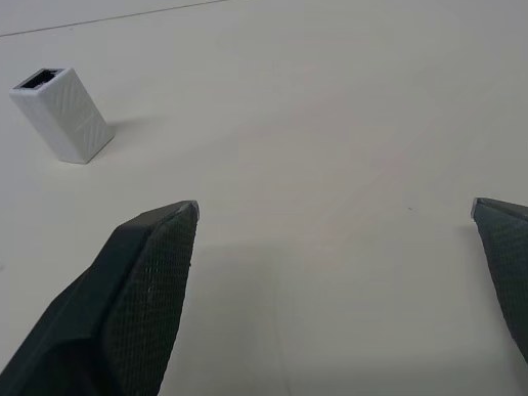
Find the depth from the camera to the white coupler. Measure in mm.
Measured from the camera, the white coupler is 155 mm away.

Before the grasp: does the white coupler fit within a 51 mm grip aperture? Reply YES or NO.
YES

